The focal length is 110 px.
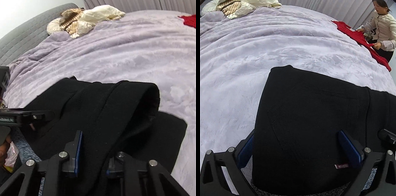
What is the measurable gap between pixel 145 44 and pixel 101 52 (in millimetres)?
163

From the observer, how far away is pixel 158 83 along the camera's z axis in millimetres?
191

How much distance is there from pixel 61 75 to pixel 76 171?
0.373 meters

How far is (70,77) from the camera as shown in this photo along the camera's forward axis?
1.113 feet

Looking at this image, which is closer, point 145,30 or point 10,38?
point 145,30

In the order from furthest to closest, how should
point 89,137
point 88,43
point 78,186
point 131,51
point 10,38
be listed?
1. point 10,38
2. point 88,43
3. point 131,51
4. point 89,137
5. point 78,186

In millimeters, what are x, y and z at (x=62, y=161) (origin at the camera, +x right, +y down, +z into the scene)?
(-26, 46, 67)

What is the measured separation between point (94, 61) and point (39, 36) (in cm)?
107.1

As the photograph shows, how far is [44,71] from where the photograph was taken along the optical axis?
18.72 inches

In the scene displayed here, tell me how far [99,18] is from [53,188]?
100.1 centimetres

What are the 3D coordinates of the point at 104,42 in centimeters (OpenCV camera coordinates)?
(3.1, -23.5, 41.7)

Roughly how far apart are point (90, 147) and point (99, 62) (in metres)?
0.288

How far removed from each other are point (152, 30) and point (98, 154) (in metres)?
0.486

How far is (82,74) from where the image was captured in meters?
0.326

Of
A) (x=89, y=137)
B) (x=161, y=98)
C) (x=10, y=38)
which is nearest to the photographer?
(x=89, y=137)

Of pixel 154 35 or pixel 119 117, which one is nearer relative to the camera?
pixel 119 117

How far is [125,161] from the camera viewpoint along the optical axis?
0.229 ft

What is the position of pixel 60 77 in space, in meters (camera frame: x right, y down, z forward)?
(-0.133, -0.075, 0.368)

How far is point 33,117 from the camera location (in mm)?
145

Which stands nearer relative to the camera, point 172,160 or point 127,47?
point 172,160

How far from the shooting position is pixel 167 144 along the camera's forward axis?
0.109 meters

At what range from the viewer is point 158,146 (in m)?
0.111

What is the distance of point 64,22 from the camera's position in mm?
827
